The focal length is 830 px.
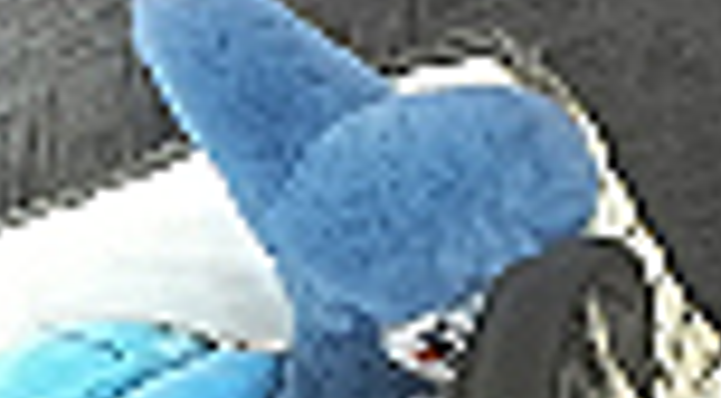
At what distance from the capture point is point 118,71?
77.6cm

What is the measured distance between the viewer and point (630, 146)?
0.477 m

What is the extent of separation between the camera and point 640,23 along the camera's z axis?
498 millimetres

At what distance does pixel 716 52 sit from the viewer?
1.535ft

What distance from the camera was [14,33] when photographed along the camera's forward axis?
902 mm

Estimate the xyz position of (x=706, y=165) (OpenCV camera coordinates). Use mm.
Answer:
(183, -17, 451)

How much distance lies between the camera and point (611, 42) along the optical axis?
0.505m

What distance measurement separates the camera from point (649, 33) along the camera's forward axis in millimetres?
493

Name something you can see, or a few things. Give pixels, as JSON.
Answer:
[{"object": "blue cloth plush", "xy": [365, 213]}]

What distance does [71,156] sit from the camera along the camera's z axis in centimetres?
77.9
